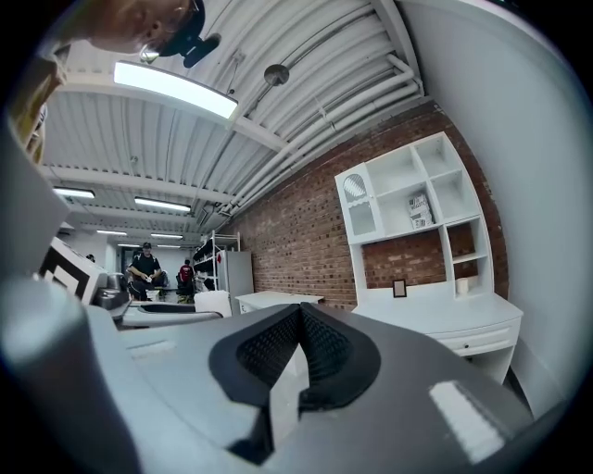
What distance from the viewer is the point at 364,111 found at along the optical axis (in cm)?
104.5

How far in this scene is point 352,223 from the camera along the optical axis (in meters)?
1.079

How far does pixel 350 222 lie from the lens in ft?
3.573

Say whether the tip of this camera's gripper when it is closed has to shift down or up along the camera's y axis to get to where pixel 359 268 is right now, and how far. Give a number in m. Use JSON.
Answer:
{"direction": "down", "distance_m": 0.261}

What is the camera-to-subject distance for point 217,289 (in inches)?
92.84

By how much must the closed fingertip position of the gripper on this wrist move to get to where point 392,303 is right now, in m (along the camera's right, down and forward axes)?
(0.717, 0.479, 0.758)

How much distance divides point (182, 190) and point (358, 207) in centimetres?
299.1

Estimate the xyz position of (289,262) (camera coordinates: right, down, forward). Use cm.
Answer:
(-11.9, 43.3, 197.7)

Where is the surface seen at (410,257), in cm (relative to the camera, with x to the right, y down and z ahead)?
(96.1, 21.6, 98.6)

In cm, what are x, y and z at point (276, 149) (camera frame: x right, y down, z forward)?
(-28.8, -112.5, 171.5)

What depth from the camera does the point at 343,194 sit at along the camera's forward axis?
1.145 m

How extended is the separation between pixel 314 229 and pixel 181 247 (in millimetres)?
5400

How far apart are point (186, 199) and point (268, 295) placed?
2.966m

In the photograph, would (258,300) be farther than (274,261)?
No

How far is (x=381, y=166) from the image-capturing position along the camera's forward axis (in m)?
1.035

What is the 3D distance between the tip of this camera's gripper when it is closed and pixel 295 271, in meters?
1.846

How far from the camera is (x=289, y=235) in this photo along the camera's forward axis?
202.2 cm

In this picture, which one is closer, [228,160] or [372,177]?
[372,177]

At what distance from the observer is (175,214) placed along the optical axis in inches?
133.50

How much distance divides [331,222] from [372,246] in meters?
0.537

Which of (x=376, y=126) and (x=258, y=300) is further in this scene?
(x=258, y=300)

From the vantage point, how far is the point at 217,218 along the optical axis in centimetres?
346.9

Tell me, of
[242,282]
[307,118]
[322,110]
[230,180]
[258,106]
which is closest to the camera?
[322,110]

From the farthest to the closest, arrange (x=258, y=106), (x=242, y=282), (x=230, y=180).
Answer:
(x=230, y=180)
(x=242, y=282)
(x=258, y=106)

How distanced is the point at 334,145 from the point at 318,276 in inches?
64.61

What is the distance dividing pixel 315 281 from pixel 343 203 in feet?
3.315

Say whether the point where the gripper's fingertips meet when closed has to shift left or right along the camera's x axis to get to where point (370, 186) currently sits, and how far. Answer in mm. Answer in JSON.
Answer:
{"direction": "right", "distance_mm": 570}
